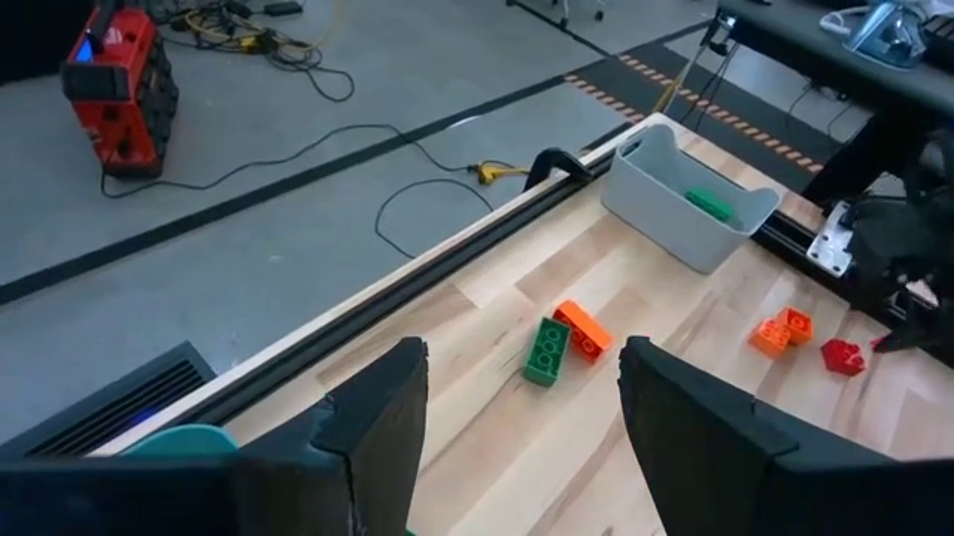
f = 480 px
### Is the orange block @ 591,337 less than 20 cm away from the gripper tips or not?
no

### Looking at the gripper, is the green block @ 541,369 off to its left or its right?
right

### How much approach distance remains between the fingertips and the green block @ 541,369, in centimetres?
30.2

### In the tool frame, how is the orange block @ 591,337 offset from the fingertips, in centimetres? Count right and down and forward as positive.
9.7, 16.7, 33.0

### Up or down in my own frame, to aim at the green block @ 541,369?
down

